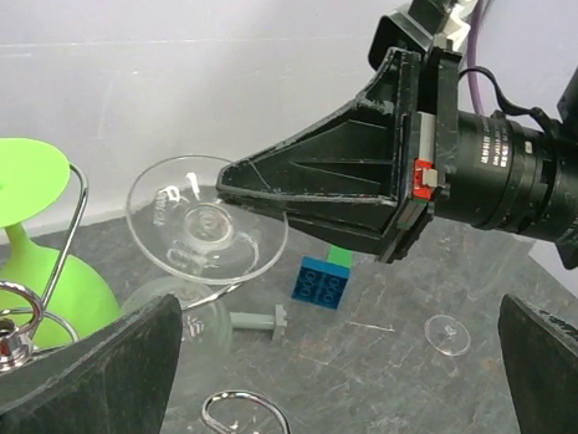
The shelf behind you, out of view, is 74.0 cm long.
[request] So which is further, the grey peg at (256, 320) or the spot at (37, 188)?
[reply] grey peg at (256, 320)
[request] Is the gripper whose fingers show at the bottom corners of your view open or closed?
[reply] It is open, with its two fingers spread wide apart.
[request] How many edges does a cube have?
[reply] A cube has twelve edges.
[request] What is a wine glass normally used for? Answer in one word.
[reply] Drinking
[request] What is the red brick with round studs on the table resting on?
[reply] The studded brick on the table is blue rather than red, and it rests on the dark grey tabletop.
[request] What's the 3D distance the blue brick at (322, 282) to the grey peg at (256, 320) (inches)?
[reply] 3.9
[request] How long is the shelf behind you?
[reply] 74.0 cm
